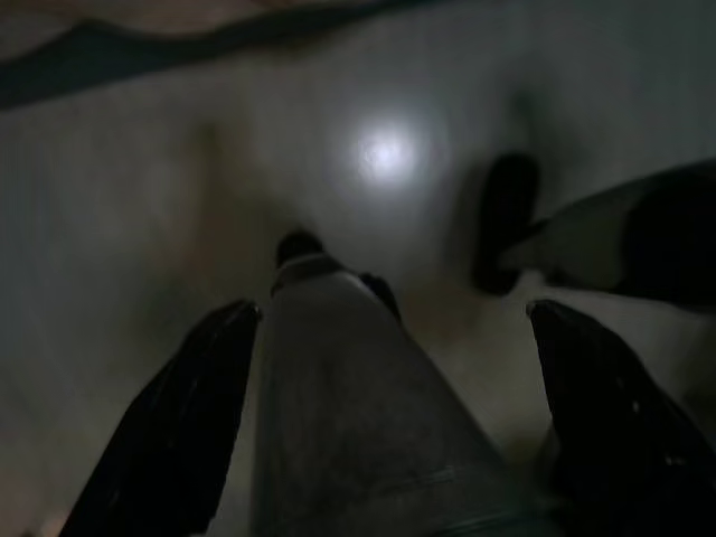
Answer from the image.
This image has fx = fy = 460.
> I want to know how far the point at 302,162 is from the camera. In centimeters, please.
about 55 centimeters
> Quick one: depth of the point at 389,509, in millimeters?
about 97 millimeters
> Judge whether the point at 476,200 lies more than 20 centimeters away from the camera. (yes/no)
yes
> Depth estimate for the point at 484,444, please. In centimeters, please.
about 12 centimeters
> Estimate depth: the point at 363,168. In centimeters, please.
about 56 centimeters
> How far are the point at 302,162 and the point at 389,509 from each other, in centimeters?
about 49 centimeters
